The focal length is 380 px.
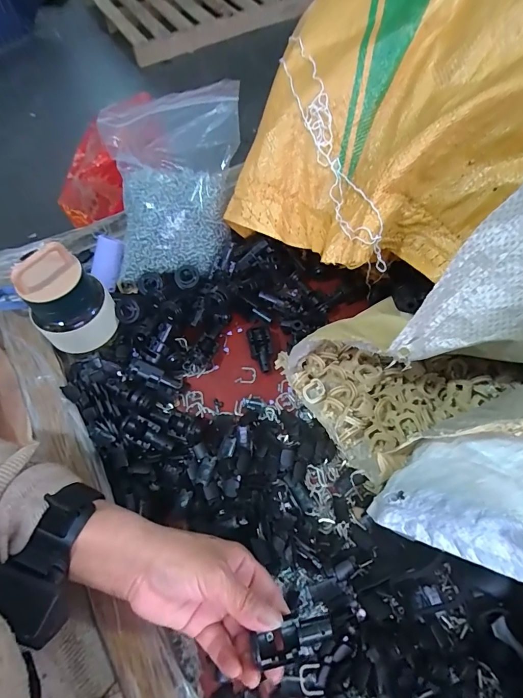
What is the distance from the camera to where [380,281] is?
45.1 centimetres

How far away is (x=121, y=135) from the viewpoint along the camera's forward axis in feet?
1.262

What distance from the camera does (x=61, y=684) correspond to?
0.255 m

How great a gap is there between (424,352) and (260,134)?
276 mm

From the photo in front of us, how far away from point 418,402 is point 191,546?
0.777 feet

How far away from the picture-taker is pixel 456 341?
0.279 metres

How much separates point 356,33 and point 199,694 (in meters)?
0.589

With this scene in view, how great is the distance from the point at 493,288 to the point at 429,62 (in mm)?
249

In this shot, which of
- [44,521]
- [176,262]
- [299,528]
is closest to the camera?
[44,521]

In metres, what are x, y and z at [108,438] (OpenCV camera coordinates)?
(-0.150, 0.088, 0.367)

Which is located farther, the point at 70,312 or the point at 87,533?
the point at 70,312

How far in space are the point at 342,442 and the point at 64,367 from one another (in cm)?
31.2

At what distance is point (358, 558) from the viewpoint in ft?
1.044

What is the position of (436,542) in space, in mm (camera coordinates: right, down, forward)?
(127, 141, 274)

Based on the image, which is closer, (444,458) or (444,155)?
(444,458)

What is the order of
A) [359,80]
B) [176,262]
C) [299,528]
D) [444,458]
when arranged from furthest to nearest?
1. [176,262]
2. [359,80]
3. [299,528]
4. [444,458]

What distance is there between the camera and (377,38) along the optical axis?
1.141ft

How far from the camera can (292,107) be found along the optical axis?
1.214 ft

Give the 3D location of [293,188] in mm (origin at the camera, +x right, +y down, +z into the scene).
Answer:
(35, -174, 406)

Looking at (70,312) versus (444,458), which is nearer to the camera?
(444,458)

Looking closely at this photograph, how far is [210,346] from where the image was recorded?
1.412ft

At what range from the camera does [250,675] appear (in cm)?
24.0

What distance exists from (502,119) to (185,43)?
99.18 inches
